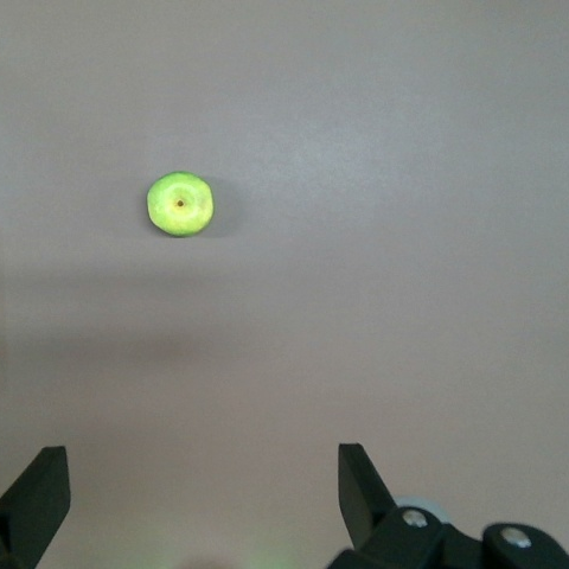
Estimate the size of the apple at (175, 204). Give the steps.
Real span ≈ 7.8 cm
Edges: (147, 204), (212, 204)
Apparent span = 212 - 147 = 65 px
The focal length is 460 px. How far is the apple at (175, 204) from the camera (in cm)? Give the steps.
Distance = focal length · real span / apparent span = 460 · 7.8 / 65 = 55.2 cm
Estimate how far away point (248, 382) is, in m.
0.647
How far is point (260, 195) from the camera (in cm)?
60.3
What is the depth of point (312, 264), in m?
0.619
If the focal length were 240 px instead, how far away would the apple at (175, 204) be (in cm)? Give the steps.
Distance = focal length · real span / apparent span = 240 · 7.8 / 65 = 28.8 cm
